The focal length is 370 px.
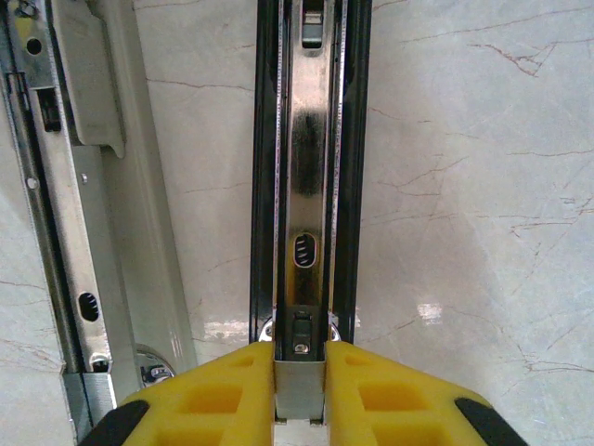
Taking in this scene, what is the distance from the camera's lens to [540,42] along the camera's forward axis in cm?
10.6

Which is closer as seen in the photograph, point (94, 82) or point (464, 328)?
point (94, 82)

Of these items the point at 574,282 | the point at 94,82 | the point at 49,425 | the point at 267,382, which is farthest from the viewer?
the point at 49,425

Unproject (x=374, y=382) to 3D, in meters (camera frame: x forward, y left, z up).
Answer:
(0.070, -0.016, -0.030)

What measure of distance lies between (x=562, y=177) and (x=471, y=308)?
0.167ft

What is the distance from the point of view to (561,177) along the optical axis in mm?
114

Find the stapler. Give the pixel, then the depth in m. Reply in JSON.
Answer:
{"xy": [312, 139], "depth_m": 0.089}

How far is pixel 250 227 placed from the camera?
0.411ft

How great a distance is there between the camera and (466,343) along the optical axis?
0.129 meters

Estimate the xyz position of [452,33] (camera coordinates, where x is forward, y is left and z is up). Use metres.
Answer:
(0.107, -0.047, 0.056)

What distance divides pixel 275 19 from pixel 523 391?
148 mm

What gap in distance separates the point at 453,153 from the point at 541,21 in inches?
1.71

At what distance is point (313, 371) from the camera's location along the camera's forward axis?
0.089m

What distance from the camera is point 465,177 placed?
0.116m

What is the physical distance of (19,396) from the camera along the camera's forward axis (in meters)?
0.149

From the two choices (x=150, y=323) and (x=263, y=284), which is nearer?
(x=263, y=284)

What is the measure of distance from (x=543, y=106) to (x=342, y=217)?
7.1cm

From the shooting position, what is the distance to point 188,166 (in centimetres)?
12.2
